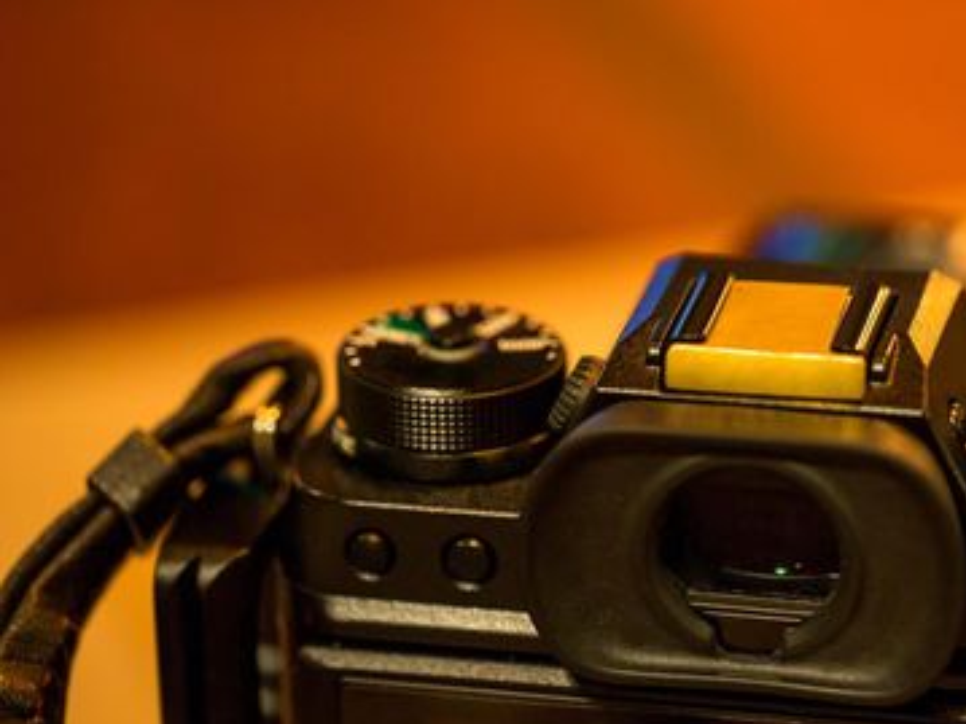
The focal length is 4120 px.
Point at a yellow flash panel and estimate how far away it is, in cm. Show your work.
Location: (770, 345)
Endpoints: (665, 353), (862, 356)
Size in the image = √((862 − 665)² + (356 − 353)²) = 197 px
Physical size ≈ 1.8 cm
Distance = focal length × physical size ÷ size in the image = 4120 × 1.8 ÷ 197 = 37.6 cm
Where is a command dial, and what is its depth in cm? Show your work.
Location: (448, 391)
Endpoints: (340, 405), (563, 375)
Size in the image = √((563 − 340)² + (405 − 375)²) = 225 px
Physical size ≈ 2.1 cm
Distance = focal length × physical size ÷ size in the image = 4120 × 2.1 ÷ 225 = 38.5 cm
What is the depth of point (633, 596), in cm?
38.3
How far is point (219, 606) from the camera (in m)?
0.40
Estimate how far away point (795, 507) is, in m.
0.38
